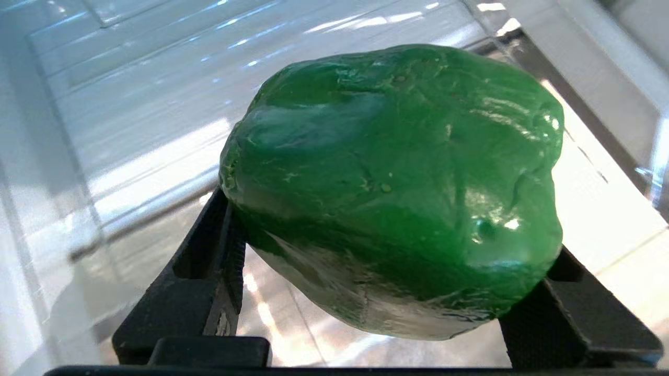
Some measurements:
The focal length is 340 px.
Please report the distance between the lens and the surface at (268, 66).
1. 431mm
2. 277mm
2
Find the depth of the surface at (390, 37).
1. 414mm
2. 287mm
2
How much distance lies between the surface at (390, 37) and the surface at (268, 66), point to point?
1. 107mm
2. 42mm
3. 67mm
1
